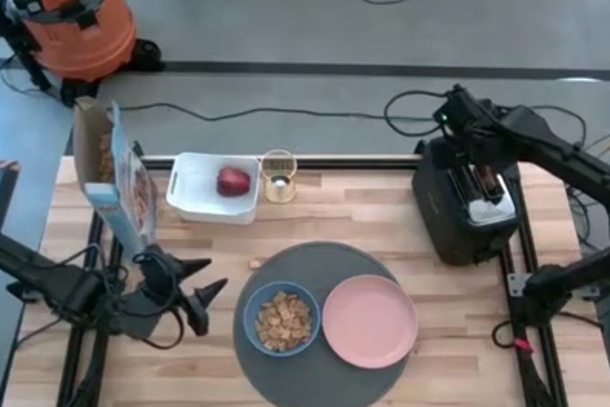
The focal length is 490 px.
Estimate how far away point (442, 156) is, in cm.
92.3
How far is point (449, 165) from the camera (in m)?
0.927
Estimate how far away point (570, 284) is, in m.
0.841
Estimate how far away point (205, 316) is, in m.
0.780
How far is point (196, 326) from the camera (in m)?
0.781
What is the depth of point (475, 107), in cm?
78.9
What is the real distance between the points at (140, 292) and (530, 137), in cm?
64.4
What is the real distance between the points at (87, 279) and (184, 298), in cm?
15.4
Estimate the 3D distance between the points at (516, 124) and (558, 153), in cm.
7.3
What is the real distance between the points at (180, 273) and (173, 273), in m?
0.014
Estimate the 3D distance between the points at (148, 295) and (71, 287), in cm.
11.5
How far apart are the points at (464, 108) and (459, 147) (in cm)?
13.4
